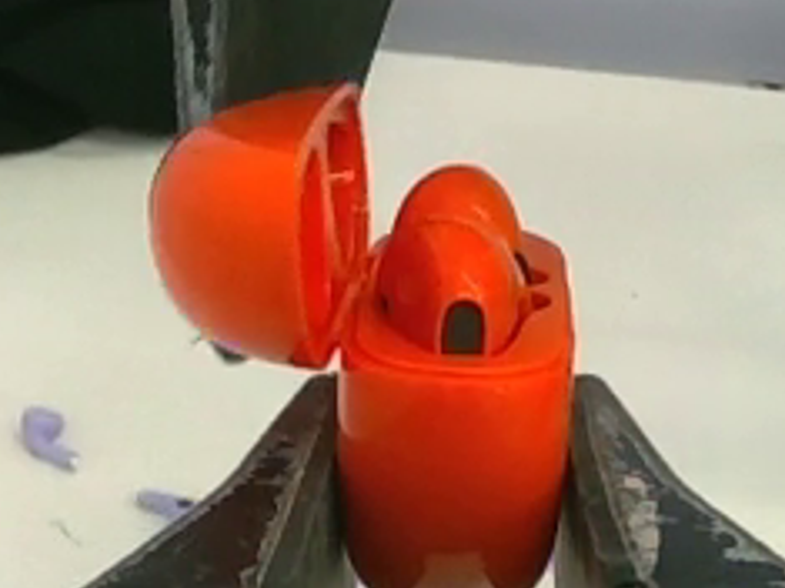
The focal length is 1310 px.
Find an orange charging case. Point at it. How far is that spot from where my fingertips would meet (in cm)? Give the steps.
Where the fingertips would meet: pixel (453, 399), depth ≈ 14.9 cm
Orange charging case: pixel (442, 325), depth ≈ 10.6 cm
Ahead = object depth - fingertip depth = 10.6 - 14.9 = -4.3 cm
Right of the fingertips ≈ 0.0 cm
Down from the fingertips ≈ -1.2 cm
Total distance = √(ahead² + right² + down²) = √((-4.3)² + 0.0² + (-1.2)²) = 4.5 cm
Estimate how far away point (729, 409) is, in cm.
54.1
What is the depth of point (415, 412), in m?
0.104
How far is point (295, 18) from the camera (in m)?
0.151
